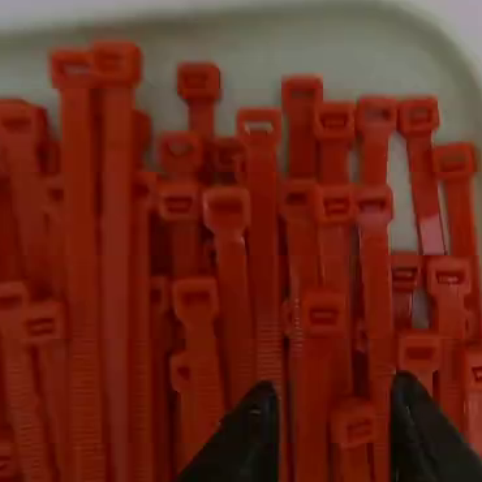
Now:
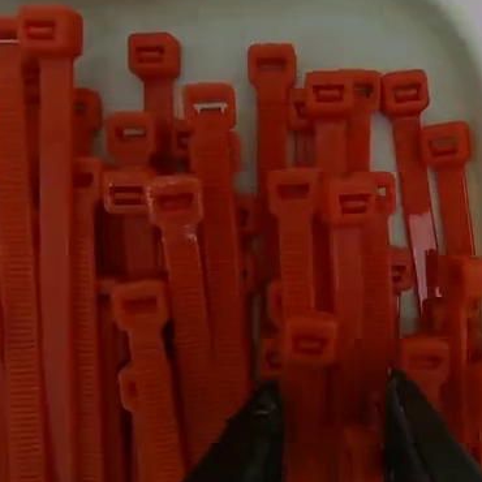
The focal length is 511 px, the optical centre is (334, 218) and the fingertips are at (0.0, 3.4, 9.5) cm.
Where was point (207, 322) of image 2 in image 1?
[253, 314]
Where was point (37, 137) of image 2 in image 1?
[101, 154]
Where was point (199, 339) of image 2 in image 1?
[245, 330]
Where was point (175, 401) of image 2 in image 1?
[221, 384]
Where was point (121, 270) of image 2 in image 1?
[168, 269]
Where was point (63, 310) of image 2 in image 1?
[122, 304]
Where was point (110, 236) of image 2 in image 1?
[158, 240]
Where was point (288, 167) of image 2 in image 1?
[319, 180]
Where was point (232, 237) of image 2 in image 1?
[273, 241]
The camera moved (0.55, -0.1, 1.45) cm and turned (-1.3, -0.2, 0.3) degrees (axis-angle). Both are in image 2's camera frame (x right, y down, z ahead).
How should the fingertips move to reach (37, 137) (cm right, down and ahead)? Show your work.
Same point in image 1: (101, 154)
Lens distortion: small
With the camera's turn undone = (101, 154) rotated by (1.3, 0.2, -0.3) degrees = (102, 144)
Shift in x = 102 − 37 = 65 px
Pixels from centre = 102 − 334 = -232 px
Depth = (focal length × move right − pixels from centre × move ahead) / shift = (511 × 0.55 − (-232) × 1.45) / 65 = (281.05 − (-336.4)) / 65 = 617.45 / 65 = 9.5 cm
Right of the camera = (x − centre x) × depth / focal length = (37 − 334) × 9.5 / 511 = -5.5 cm
Down from the camera = (y − centre y) × depth / focal length = (137 − 218) × 9.5 / 511 = -1.5 cm
Offset = (right, down, depth) − fingertips = (-5.5, -1.5, 9.5) − (0.0, 3.4, 9.5) = (-5.5, -4.9, 0.0) cm
Between the fingers? no
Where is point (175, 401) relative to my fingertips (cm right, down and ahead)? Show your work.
Same point in image 1: (221, 384)
Lens distortion: small
With the camera's turn undone = (221, 384) rotated by (1.3, 0.2, -0.3) degrees = (224, 372)
Shift in x = 224 − 175 = 49 px
Pixels from centre = 224 − 334 = -110 px
Depth = (focal length × move right − pixels from centre × move ahead) / shift = (511 × 0.55 − (-110) × 1.45) / 49 = (281.05 − (-159.5)) / 49 = 440.55 / 49 = 9.0 cm
Right of the camera = (x − centre x) × depth / focal length = (175 − 334) × 9.0 / 511 = -2.8 cm
Down from the camera = (y − centre y) × depth / focal length = (401 − 218) × 9.0 / 511 = 3.2 cm
Offset = (right, down, depth) − fingertips = (-2.8, 3.2, 9.0) − (0.0, 3.4, 9.5) = (-2.8, -0.2, -0.5) cm
Between the fingers? maybe
